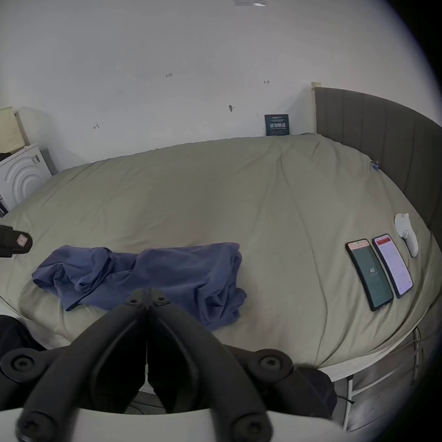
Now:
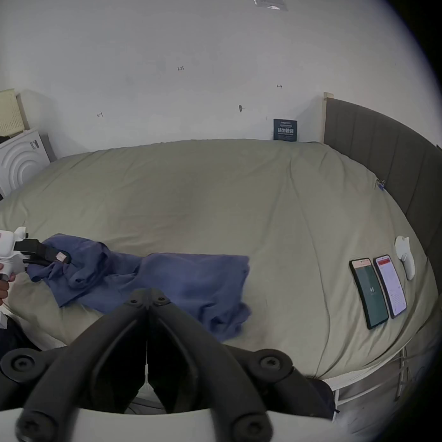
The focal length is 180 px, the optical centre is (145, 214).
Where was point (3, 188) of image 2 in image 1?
[8, 203]
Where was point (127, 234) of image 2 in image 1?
[122, 235]
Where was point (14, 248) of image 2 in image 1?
moved
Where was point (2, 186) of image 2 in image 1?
[6, 201]
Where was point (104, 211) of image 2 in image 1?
[102, 216]
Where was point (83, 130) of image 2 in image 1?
[81, 142]
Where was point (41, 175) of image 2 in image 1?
[43, 188]
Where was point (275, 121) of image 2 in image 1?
[266, 117]
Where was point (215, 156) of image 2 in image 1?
[207, 156]
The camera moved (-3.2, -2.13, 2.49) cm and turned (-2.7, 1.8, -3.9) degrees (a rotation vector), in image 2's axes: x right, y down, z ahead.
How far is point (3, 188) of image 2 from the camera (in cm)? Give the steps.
In image 1: (8, 203)
Lens distortion: too large to triangulate
Estimated depth ≈ 103.8 cm
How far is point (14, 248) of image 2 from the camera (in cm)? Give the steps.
In image 1: it moved, so can't triangulate
Estimated depth ≈ 29.7 cm
